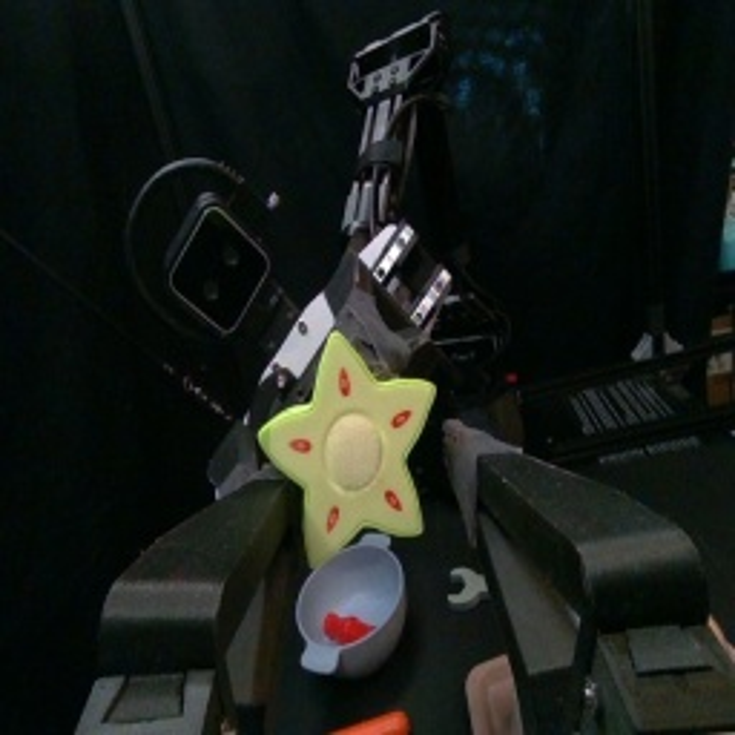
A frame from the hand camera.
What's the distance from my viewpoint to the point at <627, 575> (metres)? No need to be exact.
0.07 metres or so.
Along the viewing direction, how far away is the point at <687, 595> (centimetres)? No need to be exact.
I'd say 7 centimetres.
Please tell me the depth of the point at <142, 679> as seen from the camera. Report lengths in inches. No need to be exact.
3 inches.
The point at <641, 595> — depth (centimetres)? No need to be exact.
That's 7 centimetres.
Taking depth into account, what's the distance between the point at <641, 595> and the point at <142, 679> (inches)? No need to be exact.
About 3 inches.
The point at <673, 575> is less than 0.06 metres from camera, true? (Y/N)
N.
